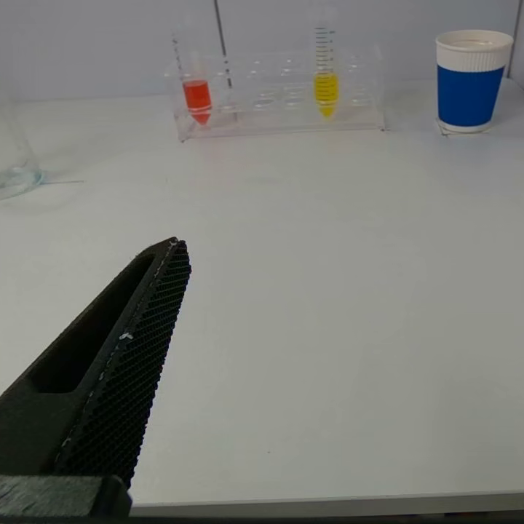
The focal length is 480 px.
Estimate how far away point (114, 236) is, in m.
0.398
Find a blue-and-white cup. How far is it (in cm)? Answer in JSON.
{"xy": [461, 100], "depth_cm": 49.5}
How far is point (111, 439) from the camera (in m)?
0.080
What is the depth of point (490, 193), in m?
0.423
